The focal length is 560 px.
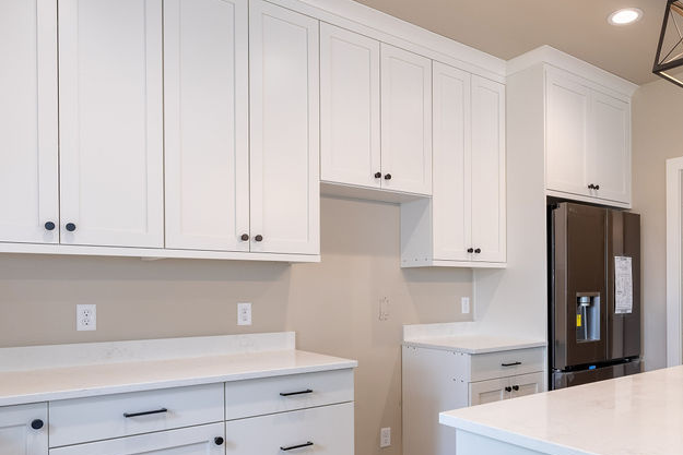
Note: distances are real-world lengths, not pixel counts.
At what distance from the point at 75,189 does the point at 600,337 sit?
2.86 meters

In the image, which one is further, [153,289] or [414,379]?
[414,379]

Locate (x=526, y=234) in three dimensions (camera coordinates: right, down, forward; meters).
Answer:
(1.15, 0.04, 3.36)

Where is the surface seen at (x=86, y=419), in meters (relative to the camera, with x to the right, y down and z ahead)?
(-0.81, 0.63, 1.91)

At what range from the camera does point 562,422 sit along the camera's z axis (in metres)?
1.23

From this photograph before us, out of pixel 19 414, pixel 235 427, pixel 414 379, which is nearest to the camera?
pixel 19 414

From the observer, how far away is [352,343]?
3.17 m

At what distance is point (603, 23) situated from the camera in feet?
9.68

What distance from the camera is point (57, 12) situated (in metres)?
2.28

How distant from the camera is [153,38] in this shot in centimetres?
244

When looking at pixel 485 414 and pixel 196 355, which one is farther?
pixel 196 355

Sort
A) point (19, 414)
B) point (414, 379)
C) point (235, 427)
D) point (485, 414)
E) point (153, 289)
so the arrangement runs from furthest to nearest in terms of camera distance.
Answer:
point (414, 379) → point (153, 289) → point (235, 427) → point (19, 414) → point (485, 414)

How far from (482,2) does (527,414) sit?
87.1 inches

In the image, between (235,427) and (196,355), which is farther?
(196,355)

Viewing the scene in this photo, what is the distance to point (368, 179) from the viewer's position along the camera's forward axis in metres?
2.95

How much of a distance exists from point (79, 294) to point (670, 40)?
10.8 feet

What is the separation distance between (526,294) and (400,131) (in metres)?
1.26

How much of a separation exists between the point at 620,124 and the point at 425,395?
2.33m

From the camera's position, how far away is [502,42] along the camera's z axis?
3283mm

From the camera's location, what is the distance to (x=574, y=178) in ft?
11.2

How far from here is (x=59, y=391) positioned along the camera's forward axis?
1.87 m

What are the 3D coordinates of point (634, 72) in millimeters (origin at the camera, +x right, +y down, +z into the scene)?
(1946, -1032, 3572)

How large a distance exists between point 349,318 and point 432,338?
1.94 feet
